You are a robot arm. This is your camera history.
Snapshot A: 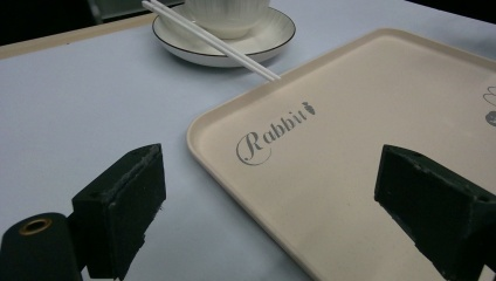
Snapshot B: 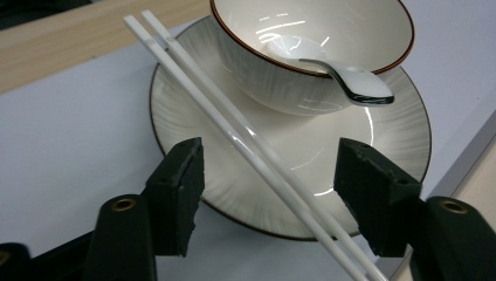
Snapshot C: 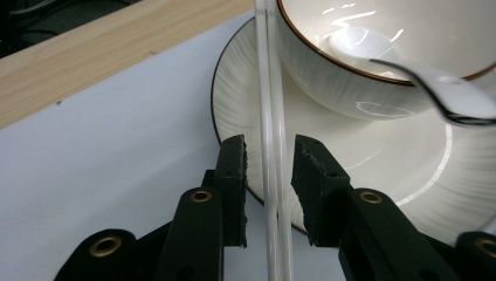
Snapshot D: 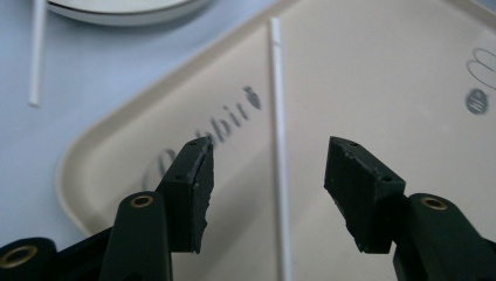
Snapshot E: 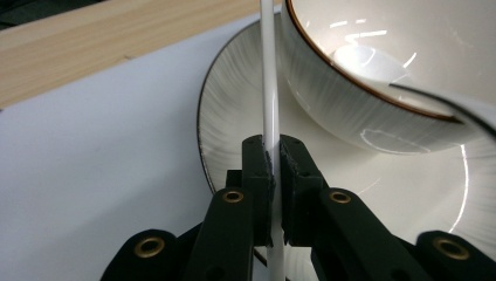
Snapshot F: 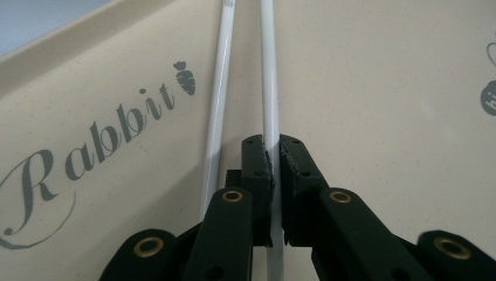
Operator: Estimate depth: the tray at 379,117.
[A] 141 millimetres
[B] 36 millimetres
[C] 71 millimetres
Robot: A
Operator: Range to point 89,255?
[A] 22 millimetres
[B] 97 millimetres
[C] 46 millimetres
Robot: B
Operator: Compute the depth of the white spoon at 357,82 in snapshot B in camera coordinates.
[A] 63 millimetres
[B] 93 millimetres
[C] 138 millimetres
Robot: B
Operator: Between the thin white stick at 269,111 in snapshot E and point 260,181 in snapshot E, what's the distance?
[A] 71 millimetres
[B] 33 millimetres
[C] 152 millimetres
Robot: B
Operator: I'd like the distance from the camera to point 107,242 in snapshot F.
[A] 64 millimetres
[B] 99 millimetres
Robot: B
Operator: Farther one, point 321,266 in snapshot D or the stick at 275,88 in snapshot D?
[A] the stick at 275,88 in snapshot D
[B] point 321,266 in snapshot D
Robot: A
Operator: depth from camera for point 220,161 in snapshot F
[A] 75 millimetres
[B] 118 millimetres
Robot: B
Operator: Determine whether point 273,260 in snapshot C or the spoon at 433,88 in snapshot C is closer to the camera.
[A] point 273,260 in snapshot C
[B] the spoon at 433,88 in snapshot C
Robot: B
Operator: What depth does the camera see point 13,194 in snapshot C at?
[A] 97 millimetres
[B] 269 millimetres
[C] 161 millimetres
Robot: C
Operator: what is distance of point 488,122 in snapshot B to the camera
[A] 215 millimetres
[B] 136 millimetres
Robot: A
